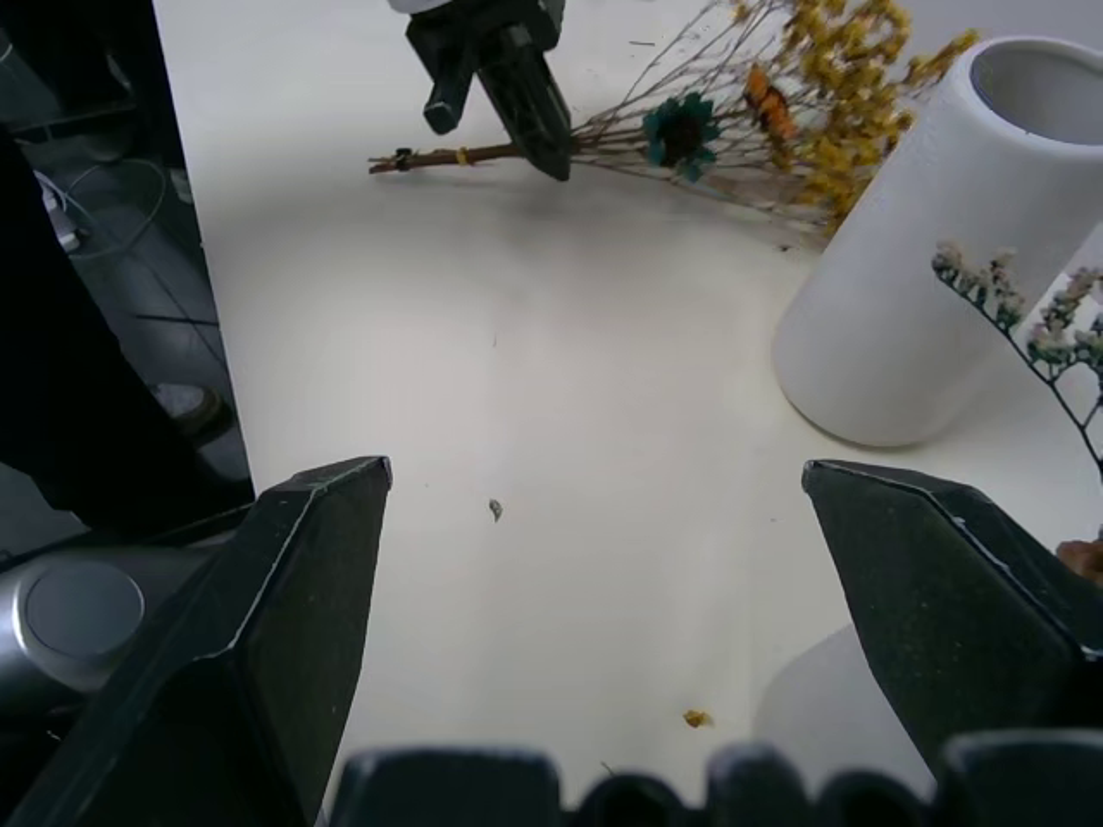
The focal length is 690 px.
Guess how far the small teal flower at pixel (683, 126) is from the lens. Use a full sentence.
From the viewpoint of this photo, the small teal flower at pixel (683, 126) is 328 mm away.

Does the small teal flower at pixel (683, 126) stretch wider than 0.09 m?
no

